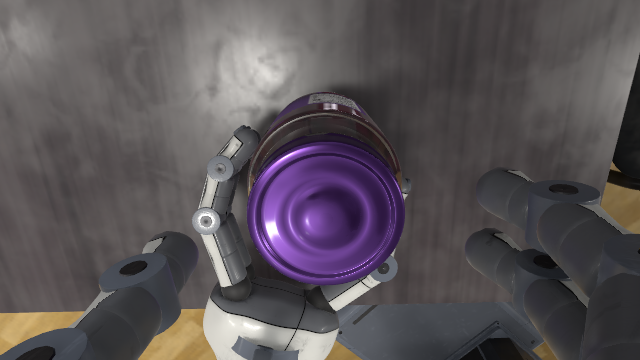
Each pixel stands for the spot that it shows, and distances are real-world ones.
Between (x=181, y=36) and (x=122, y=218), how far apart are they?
6.37 inches

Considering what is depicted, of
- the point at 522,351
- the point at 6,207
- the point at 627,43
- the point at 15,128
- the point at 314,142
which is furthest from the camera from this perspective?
the point at 522,351

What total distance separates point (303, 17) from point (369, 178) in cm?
15.8

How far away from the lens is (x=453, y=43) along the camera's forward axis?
0.840 ft

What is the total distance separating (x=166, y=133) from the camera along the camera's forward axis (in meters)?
0.28

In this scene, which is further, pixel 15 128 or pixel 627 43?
pixel 15 128

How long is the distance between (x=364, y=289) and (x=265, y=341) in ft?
0.24

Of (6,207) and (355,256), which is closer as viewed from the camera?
(355,256)

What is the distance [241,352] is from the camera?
221 millimetres

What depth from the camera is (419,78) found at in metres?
0.26

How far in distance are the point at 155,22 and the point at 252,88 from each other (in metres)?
0.08

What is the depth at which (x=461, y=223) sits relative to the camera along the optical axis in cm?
30.5

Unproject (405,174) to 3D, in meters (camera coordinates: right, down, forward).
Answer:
(0.071, -0.005, 0.290)

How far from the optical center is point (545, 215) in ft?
0.30

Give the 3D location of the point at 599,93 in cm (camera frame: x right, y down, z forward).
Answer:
(21.3, -6.6, 26.8)

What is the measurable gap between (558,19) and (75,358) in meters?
0.32

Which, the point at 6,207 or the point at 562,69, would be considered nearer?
the point at 562,69

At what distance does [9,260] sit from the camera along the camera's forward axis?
318 mm

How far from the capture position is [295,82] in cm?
26.5

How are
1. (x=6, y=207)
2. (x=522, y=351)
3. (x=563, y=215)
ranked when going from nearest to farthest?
(x=563, y=215), (x=6, y=207), (x=522, y=351)

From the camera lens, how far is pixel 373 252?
159 mm

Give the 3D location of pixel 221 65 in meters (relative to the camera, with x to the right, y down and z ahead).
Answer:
(-0.073, -0.085, 0.261)

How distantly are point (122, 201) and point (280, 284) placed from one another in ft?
0.51
